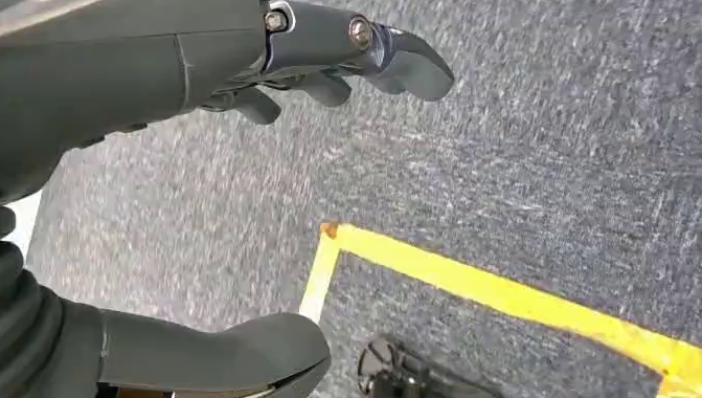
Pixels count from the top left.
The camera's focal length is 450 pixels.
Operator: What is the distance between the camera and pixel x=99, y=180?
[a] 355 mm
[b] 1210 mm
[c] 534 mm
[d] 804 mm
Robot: b
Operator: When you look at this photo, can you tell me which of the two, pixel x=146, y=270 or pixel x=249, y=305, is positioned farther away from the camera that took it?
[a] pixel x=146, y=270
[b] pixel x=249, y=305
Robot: a
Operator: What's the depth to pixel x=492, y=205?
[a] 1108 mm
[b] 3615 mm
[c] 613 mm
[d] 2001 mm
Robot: c
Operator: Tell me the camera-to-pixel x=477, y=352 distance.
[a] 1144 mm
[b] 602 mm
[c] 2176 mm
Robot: b
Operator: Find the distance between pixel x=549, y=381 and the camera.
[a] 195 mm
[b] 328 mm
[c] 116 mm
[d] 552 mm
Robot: d
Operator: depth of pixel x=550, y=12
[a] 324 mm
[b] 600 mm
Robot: b
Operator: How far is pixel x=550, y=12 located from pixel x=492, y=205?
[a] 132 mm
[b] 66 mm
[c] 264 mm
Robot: c
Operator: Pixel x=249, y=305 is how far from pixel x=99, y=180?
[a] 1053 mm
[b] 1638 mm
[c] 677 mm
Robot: c
